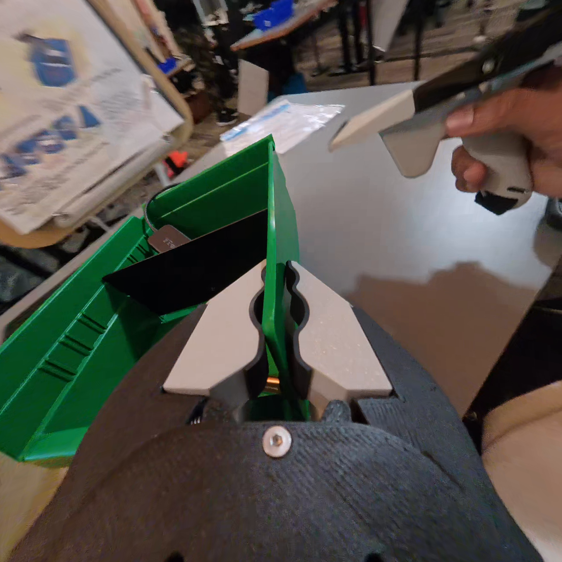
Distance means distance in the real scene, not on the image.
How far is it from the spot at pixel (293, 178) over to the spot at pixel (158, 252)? 27.6 cm
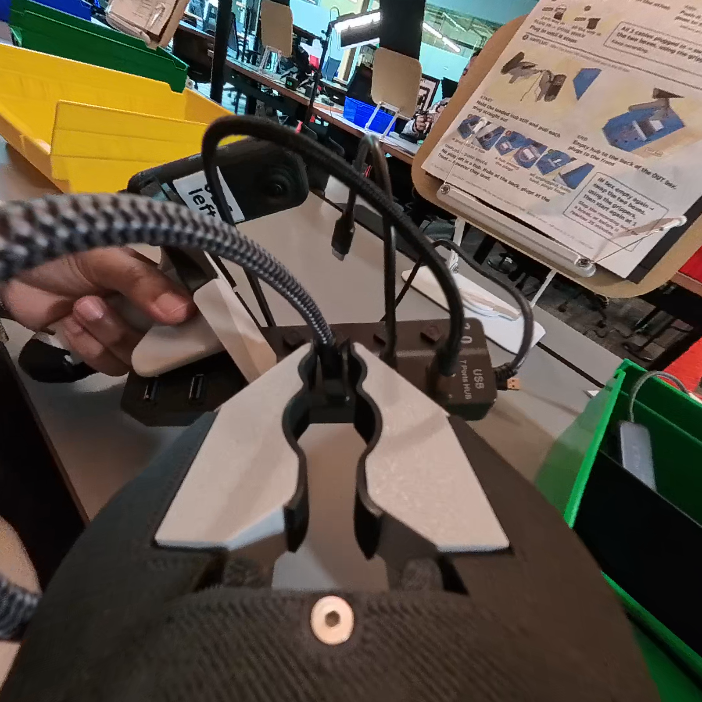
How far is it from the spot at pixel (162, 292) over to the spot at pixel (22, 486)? 14.6 cm
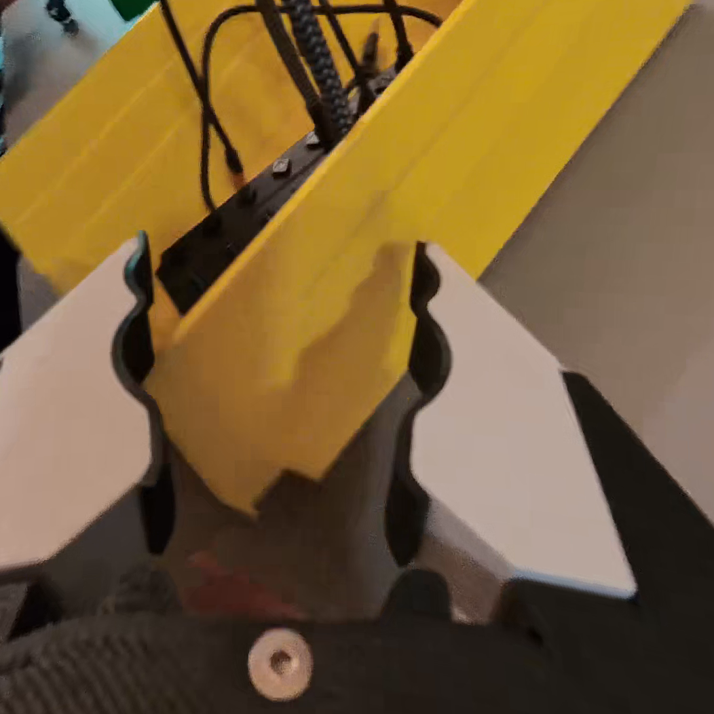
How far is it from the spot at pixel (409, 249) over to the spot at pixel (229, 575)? 13.2 cm
